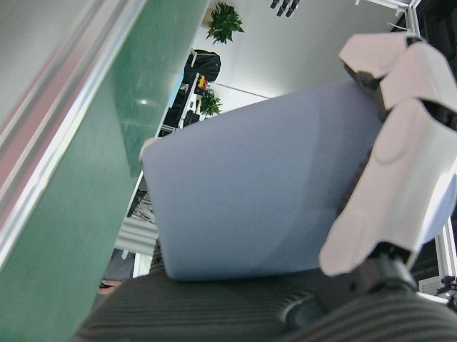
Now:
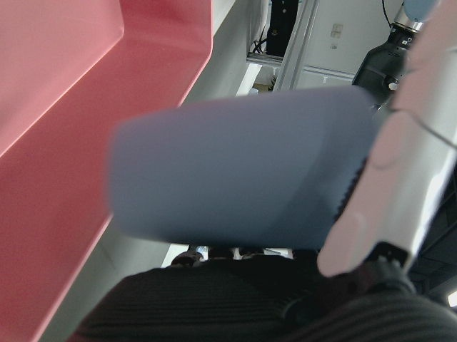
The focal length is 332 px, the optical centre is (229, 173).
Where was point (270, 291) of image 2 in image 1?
on the gripper
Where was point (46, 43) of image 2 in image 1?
out of view
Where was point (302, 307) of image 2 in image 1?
on the gripper
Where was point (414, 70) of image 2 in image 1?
moved
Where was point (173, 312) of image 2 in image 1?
on the gripper
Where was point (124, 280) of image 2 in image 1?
on the gripper
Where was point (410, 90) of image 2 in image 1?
moved
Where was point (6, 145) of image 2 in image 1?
out of view
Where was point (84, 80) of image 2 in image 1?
out of view
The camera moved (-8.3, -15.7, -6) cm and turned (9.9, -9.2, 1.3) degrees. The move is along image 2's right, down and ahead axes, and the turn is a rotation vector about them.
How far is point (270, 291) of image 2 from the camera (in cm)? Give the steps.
Match in image 1: it moves with the camera, so can't triangulate
Depth by eye ≈ 9.3 cm
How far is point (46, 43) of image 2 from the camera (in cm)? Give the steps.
Match in image 1: out of view, so can't triangulate
Depth by eye ≈ 26.6 cm
